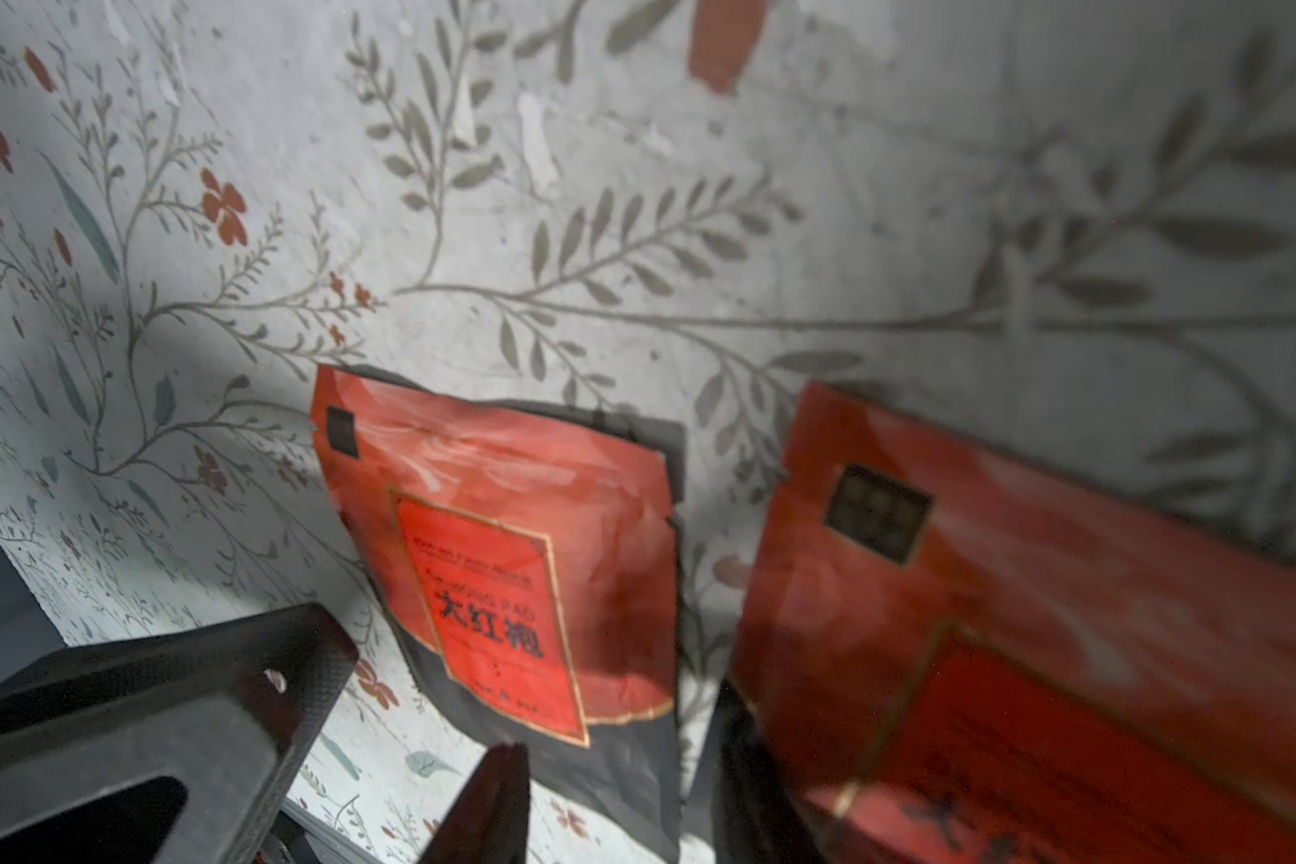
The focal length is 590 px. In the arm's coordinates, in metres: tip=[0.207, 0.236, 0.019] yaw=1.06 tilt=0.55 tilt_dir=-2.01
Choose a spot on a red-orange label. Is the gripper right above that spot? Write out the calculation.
Red-orange label: pixel (484, 568)
Where the gripper would land: (661, 725)
Error right in the picture ≈ -0.036 m
Error up in the picture ≈ 0.019 m
Picture right, in the arm's axes = (cos(yaw), sin(yaw)) = (cos(1.06), sin(1.06)) = (0.489, 0.872)
Picture up, in the arm's axes = (-sin(yaw), cos(yaw)) = (-0.872, 0.489)
Move = error right × picture right + error up × picture up = -0.036 × (0.489, 0.872) + 0.019 × (-0.872, 0.489) = (-0.034, -0.022) m
New position = tip + move = (0.207, 0.236) + (-0.034, -0.022) = (0.173, 0.214) m
Length of the move = √((-0.034)² + (-0.022)²) = 0.040 m
Lined up (within 0.02 m)? 0.040 ≥ 0.02, so no
